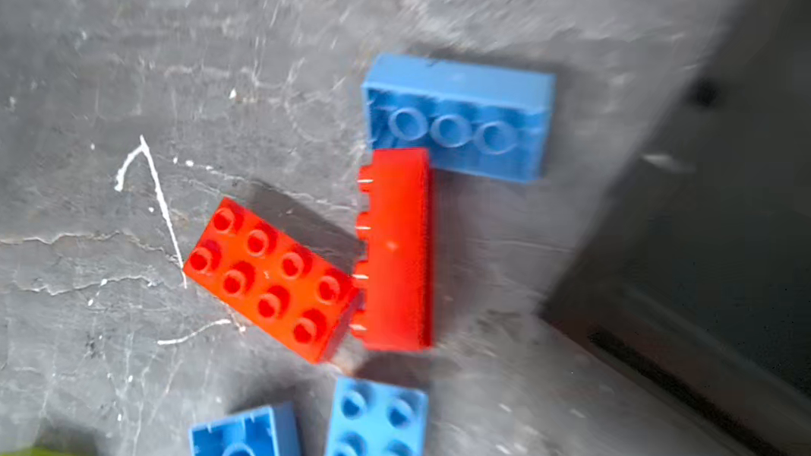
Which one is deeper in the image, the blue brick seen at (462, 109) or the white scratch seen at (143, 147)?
the white scratch
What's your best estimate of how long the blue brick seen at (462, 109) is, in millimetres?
approx. 66 mm
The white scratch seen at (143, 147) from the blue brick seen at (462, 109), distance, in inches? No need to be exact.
approx. 6 in
